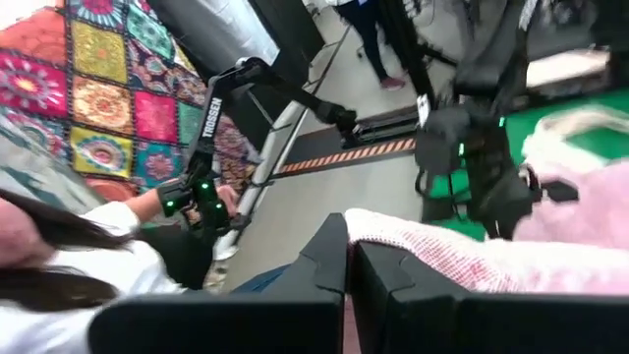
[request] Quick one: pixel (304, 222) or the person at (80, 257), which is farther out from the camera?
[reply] I think pixel (304, 222).
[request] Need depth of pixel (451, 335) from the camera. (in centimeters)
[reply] Looks like 4.0 centimeters.
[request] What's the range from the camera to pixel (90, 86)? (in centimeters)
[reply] It's roughly 161.3 centimeters from the lens.
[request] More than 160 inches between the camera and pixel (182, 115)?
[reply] no
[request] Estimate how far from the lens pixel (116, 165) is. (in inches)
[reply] I'd estimate 64.9 inches.
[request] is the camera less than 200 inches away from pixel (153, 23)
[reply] yes
